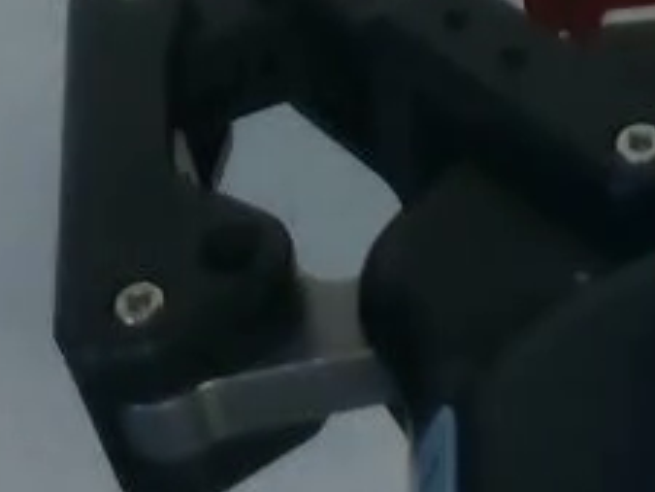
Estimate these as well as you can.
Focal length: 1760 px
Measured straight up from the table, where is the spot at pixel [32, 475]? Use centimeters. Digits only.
0.0
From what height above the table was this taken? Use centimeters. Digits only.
29.0
